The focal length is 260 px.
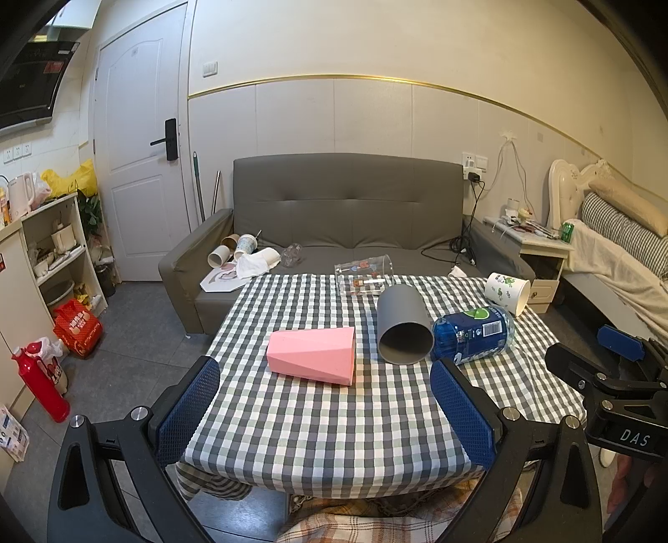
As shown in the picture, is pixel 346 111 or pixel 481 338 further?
pixel 346 111

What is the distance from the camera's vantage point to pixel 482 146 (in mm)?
1056

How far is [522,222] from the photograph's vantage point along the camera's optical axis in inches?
42.47

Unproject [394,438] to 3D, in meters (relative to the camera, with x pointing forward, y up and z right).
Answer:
(0.220, -0.154, 0.070)

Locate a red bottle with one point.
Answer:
(42,384)

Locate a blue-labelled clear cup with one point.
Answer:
[474, 334]

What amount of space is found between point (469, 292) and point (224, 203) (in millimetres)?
1259

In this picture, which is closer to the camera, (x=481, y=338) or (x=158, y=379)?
(x=481, y=338)

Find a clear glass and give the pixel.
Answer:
[365,274]

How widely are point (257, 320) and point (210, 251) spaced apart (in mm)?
757

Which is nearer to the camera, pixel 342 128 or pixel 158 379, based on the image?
pixel 158 379

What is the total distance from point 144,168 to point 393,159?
1.429m

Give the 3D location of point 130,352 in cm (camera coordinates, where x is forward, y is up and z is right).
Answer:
(97.3, -32.8, -95.8)

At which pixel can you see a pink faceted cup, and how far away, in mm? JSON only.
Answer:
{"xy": [312, 355], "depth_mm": 266}

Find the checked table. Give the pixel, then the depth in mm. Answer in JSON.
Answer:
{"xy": [317, 422], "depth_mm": 241}

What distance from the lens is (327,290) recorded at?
18.68 inches

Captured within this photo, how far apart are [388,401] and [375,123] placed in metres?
1.235

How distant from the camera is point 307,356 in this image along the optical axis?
267 mm

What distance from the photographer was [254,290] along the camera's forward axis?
477 millimetres

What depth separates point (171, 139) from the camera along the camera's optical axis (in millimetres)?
1074

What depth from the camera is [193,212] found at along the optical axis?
1.308m

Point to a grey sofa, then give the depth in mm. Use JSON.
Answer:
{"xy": [347, 217], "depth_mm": 1171}

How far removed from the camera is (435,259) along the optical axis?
107.4 centimetres
